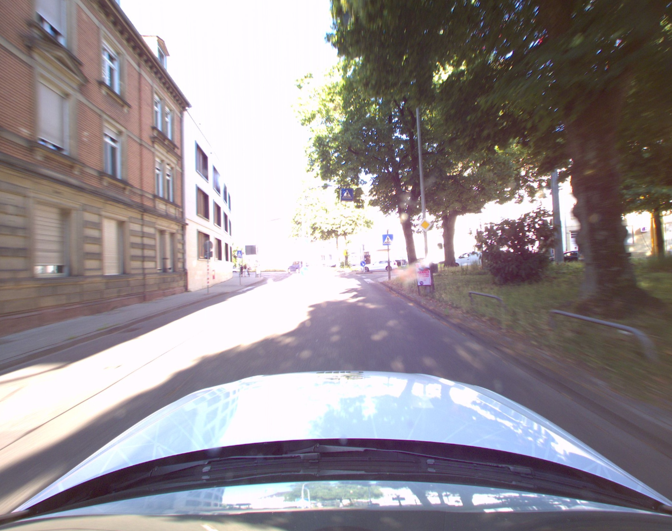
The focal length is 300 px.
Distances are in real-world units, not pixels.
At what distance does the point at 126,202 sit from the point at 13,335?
22.0ft

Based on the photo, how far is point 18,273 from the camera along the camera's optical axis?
7.64 m

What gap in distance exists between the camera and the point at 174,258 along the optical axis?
54.5 ft

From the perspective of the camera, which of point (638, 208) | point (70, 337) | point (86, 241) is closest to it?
point (70, 337)

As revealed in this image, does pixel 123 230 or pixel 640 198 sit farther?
pixel 640 198

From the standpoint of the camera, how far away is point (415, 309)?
891 cm

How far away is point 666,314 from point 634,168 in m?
4.37

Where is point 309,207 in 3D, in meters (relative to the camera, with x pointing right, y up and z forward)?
(-4.51, 9.71, 49.59)

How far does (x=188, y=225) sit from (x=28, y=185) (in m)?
10.3

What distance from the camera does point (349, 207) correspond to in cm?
4412

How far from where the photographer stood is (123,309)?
1119cm

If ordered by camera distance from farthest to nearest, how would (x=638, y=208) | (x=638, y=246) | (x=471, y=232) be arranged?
(x=638, y=246) > (x=638, y=208) > (x=471, y=232)

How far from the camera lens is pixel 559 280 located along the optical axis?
8683 mm

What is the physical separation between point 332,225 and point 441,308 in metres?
35.8

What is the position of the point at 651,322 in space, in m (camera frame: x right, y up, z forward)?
(4.68, -0.84, 4.41)

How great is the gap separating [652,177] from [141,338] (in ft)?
44.5

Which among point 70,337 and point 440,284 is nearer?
point 70,337

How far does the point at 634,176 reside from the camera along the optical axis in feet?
25.6

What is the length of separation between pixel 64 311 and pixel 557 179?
13805mm

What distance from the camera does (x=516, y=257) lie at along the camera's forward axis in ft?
32.6

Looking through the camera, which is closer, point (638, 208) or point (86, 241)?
point (86, 241)

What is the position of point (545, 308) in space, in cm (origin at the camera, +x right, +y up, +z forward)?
(434, -89, 617)

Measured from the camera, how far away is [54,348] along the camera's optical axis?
6.28m
